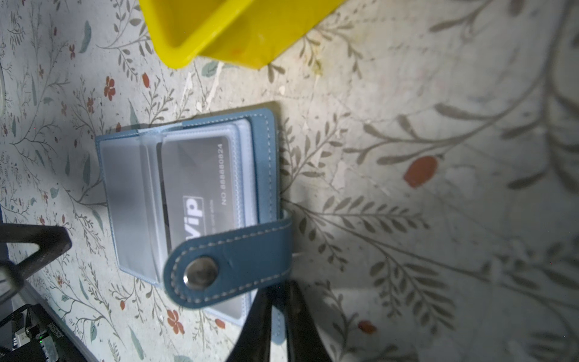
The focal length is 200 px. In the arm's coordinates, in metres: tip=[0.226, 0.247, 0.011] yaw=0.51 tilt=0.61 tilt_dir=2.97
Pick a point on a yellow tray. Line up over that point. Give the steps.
Yellow tray: at (181, 28)
Spot straight below the gripper: (282, 293)
Error right in the picture ≈ -0.018 m
Error up in the picture ≈ 0.097 m
Picture right, in the arm's axes = (cos(yaw), sin(yaw)) = (cos(0.51), sin(0.51)) = (0.873, 0.488)
Picture up, in the arm's axes = (-sin(yaw), cos(yaw)) = (-0.488, 0.873)
Move = error right × picture right + error up × picture up = -0.018 × (0.873, 0.488) + 0.097 × (-0.488, 0.873) = (-0.063, 0.076) m
Target = tip + move = (0.226, 0.247) + (-0.063, 0.076) = (0.163, 0.323) m
Distance to move = √((-0.063)² + 0.076²) = 0.099 m
Lined up before moving (within 0.02 m)? 0.099 ≥ 0.02, so no
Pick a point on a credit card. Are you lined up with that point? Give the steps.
Credit card: at (200, 206)
Spot straight below the gripper: (282, 293)
Error right in the picture ≈ -0.044 m
Error up in the picture ≈ 0.035 m
Picture right, in the arm's axes = (cos(yaw), sin(yaw)) = (cos(0.51), sin(0.51)) = (0.873, 0.488)
Picture up, in the arm's axes = (-sin(yaw), cos(yaw)) = (-0.488, 0.873)
Move = error right × picture right + error up × picture up = -0.044 × (0.873, 0.488) + 0.035 × (-0.488, 0.873) = (-0.055, 0.009) m
Target = tip + move = (0.226, 0.247) + (-0.055, 0.009) = (0.171, 0.256) m
Distance to move = √((-0.055)² + 0.009²) = 0.056 m
Lined up (within 0.02 m)? 0.056 ≥ 0.02, so no
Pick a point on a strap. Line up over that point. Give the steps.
Strap: at (258, 249)
Spot straight below the gripper: (282, 293)
Error right in the picture ≈ 0.003 m
Error up in the picture ≈ 0.029 m
Picture right, in the arm's axes = (cos(yaw), sin(yaw)) = (cos(0.51), sin(0.51)) = (0.873, 0.488)
Picture up, in the arm's axes = (-sin(yaw), cos(yaw)) = (-0.488, 0.873)
Move = error right × picture right + error up × picture up = 0.003 × (0.873, 0.488) + 0.029 × (-0.488, 0.873) = (-0.012, 0.027) m
Target = tip + move = (0.226, 0.247) + (-0.012, 0.027) = (0.214, 0.274) m
Distance to move = √((-0.012)² + 0.027²) = 0.030 m
Lined up before moving (within 0.02 m)? 0.030 ≥ 0.02, so no
